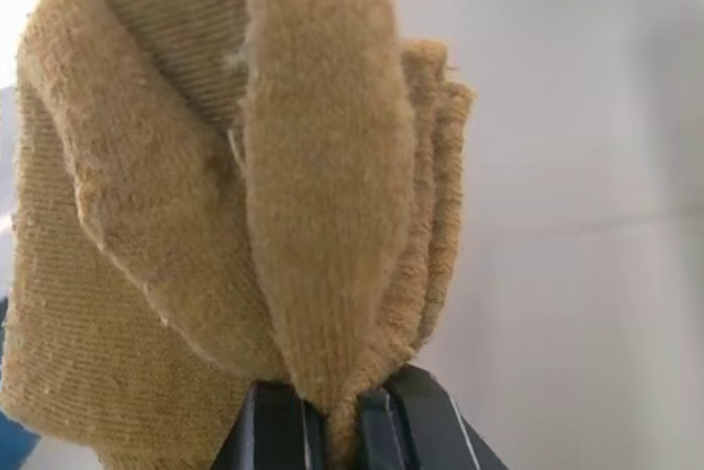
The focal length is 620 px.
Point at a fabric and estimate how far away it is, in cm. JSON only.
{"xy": [238, 151], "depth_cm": 7.5}
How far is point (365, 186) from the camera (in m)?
0.07
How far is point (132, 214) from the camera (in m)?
0.08
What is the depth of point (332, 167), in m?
0.07
